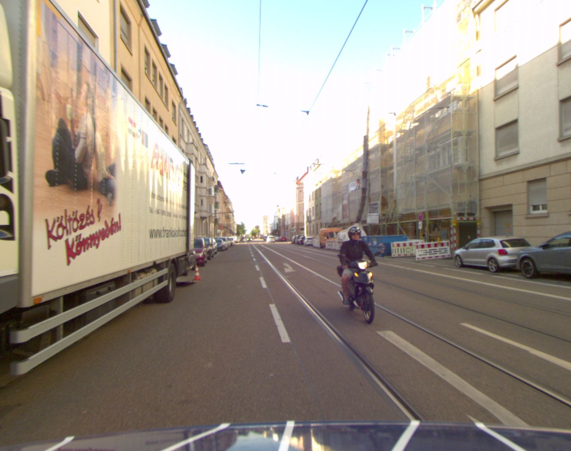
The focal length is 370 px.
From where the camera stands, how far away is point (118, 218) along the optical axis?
5491 millimetres

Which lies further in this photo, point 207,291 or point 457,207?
point 457,207

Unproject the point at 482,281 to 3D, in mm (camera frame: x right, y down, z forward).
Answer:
(6989, 2001, 12890)

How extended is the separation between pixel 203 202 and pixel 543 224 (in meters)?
42.9

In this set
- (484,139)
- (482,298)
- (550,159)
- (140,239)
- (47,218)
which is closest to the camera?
(47,218)

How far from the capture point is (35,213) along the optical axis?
11.2ft

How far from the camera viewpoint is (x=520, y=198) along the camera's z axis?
60.0ft

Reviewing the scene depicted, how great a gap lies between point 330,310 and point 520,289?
661 cm

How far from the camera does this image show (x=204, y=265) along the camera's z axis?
2072 cm

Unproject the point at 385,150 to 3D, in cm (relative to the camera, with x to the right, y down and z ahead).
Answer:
(952, -702, 3503)

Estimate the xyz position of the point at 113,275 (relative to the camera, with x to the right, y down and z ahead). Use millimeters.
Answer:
(-2473, 716, 5320)

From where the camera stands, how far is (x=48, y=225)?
361cm

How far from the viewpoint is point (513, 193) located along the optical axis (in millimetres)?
18710

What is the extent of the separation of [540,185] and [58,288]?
19.8 metres

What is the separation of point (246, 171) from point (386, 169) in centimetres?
1431

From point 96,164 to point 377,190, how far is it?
30.7 meters

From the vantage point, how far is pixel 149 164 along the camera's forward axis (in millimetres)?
7013

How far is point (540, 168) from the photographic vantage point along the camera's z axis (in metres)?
17.0

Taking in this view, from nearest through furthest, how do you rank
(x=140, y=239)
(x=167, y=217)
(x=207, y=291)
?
1. (x=140, y=239)
2. (x=167, y=217)
3. (x=207, y=291)

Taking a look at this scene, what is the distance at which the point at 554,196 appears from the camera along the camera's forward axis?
16.2 m

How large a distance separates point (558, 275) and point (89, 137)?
1320cm

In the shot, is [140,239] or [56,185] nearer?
[56,185]

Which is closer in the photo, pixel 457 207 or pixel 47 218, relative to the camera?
pixel 47 218
